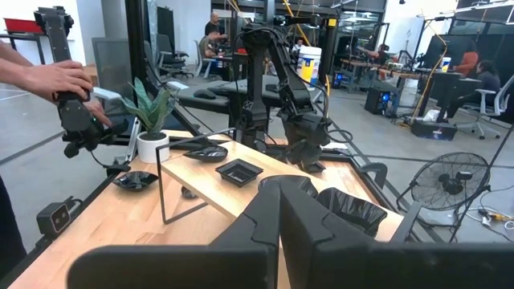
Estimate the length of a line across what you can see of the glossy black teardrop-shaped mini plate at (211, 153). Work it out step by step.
Real size ≈ 8.1 cm
Edge pixels: (186, 156), (227, 153)
Size in pixels = √((227 − 186)² + (156 − 153)²) = 41 px
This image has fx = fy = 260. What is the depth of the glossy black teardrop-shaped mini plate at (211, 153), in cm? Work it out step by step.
Distance = focal length × real size ÷ size in pixels = 260 × 8.1 ÷ 41 = 51.4 cm
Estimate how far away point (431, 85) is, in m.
3.577
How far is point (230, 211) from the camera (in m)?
0.378
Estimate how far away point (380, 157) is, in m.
2.982
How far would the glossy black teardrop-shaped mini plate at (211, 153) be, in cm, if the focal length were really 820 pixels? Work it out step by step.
Distance = focal length × real size ÷ size in pixels = 820 × 8.1 ÷ 41 = 162.0 cm
